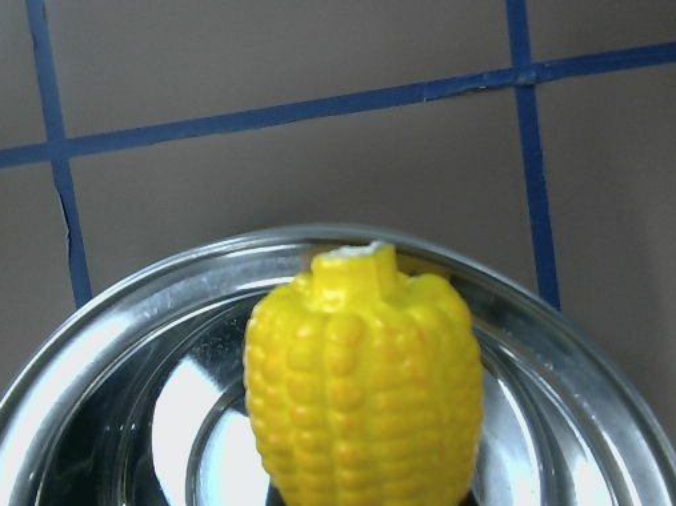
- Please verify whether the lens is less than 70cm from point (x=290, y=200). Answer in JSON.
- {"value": true}
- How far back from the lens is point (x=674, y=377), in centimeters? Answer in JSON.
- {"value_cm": 31.5}
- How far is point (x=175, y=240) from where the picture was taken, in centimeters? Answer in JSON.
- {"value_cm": 32.2}
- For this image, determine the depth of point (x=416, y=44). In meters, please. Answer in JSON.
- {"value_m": 0.317}
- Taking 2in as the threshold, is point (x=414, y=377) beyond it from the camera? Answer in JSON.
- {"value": true}
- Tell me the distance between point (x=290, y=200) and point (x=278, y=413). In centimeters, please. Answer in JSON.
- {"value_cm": 20.1}
